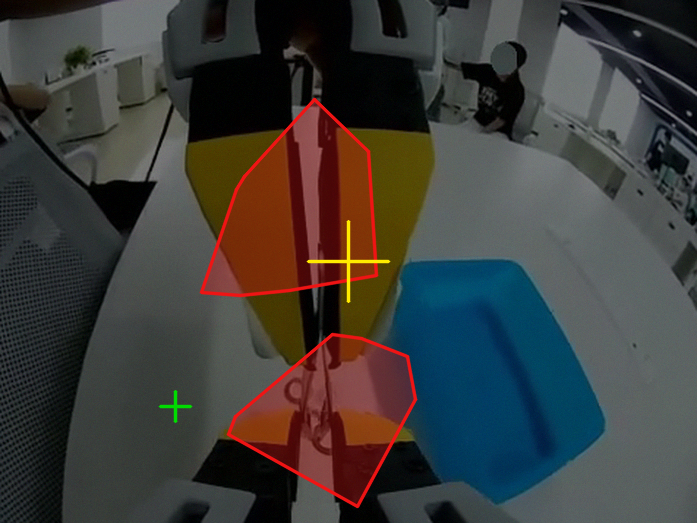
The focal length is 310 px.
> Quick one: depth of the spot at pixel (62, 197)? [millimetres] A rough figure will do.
183 millimetres
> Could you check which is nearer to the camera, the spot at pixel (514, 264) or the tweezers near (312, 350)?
The tweezers near (312, 350)
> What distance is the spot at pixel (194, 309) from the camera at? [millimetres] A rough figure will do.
216 millimetres
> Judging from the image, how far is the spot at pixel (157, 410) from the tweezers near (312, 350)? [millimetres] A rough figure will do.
161 millimetres
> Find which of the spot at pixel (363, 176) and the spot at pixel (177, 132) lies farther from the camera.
The spot at pixel (177, 132)
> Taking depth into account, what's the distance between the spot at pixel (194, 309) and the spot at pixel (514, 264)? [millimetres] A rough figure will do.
269 millimetres
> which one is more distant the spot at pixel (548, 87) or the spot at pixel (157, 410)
The spot at pixel (548, 87)
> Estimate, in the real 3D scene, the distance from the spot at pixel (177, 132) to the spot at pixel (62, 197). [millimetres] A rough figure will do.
2593 millimetres
